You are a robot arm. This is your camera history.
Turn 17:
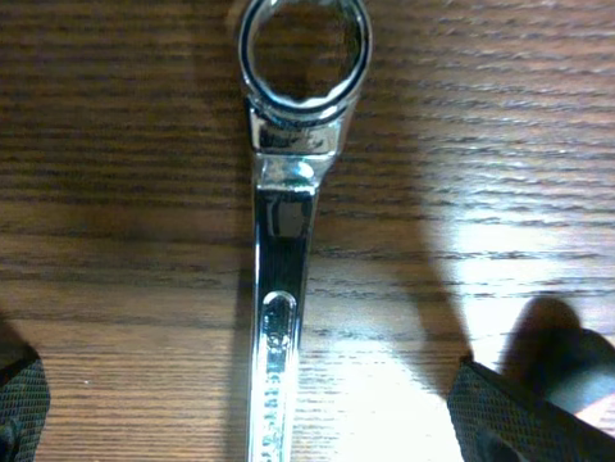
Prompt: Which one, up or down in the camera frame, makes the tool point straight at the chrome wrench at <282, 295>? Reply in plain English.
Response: That's a move up.

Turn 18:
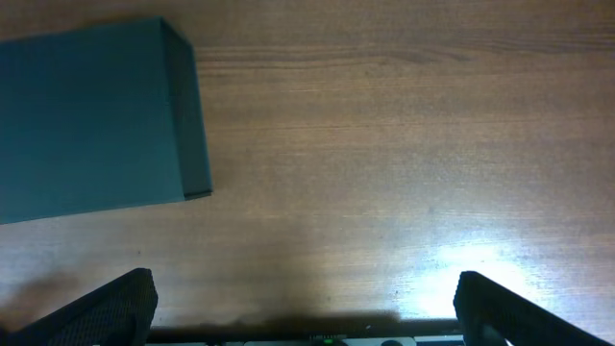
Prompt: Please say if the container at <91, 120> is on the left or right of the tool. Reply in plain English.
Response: Confirmed: left.

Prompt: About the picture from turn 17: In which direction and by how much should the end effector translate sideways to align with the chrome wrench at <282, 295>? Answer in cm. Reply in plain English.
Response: 0.7 cm to the right to line up with the chrome wrench at <282, 295>.

